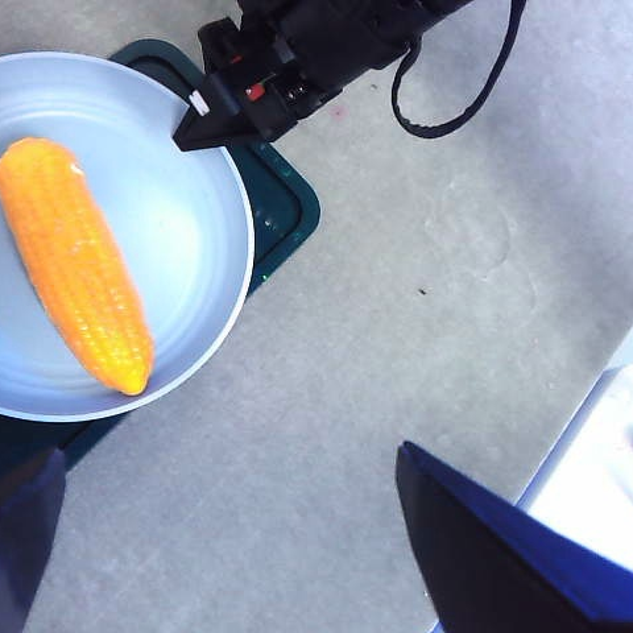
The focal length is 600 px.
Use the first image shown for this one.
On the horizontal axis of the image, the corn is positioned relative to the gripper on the left.
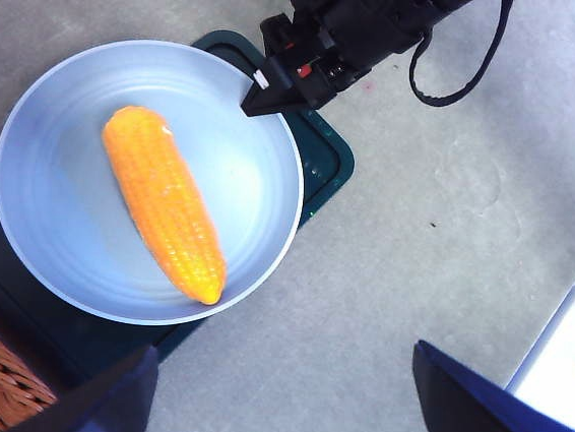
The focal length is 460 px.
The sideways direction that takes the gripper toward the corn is left.
